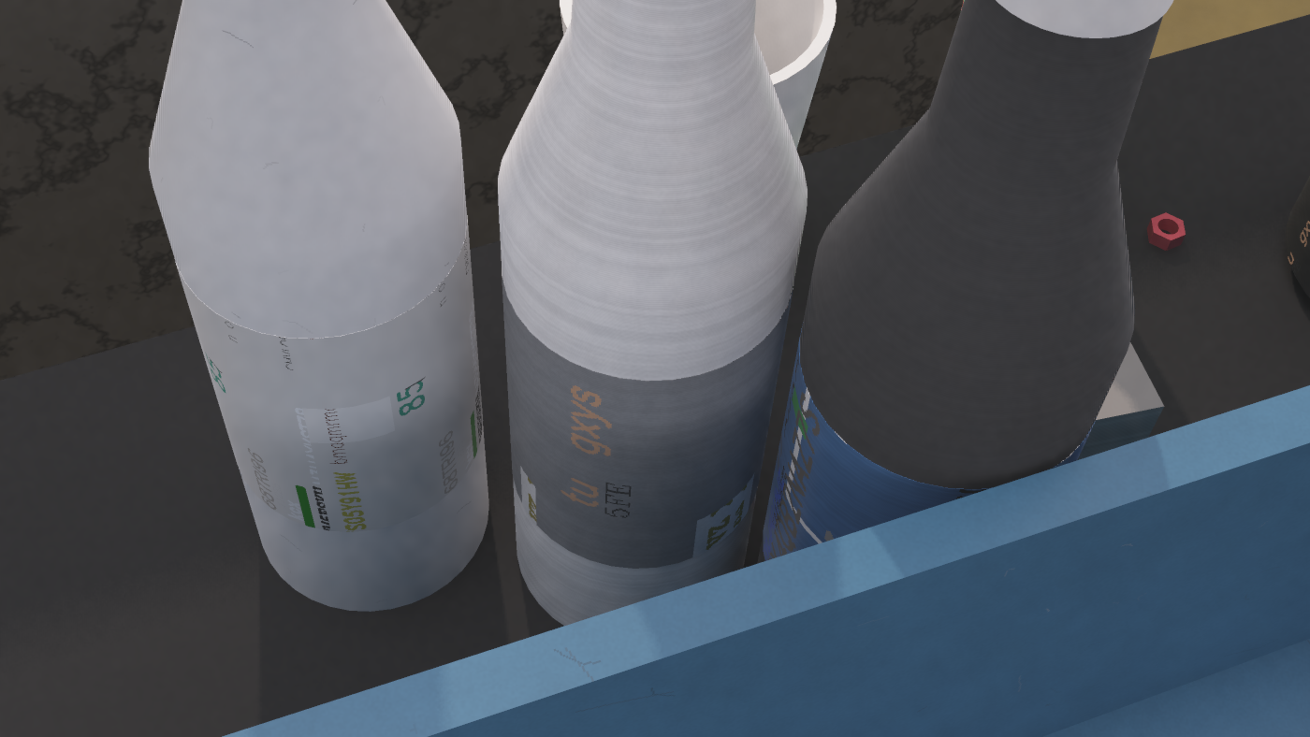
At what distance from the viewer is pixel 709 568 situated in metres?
0.392

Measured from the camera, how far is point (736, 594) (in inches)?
11.28

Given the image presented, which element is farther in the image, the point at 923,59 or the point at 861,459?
the point at 923,59

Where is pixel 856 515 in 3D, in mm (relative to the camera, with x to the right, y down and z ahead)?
(40, 29, 326)

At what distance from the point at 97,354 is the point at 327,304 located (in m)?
0.171

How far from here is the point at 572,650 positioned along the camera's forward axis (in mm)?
279

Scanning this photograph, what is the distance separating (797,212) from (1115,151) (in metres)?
0.067

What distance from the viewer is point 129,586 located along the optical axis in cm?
41.6

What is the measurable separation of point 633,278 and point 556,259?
0.015 metres

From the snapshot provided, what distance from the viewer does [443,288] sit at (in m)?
0.333

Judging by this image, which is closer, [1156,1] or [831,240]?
[1156,1]

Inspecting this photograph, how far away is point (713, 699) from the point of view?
302mm

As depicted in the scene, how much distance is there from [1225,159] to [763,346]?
0.257 m

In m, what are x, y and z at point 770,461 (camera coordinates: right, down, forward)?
(0.031, 0.025, 0.446)

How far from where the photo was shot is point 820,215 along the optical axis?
1.635 feet

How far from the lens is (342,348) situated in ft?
1.066

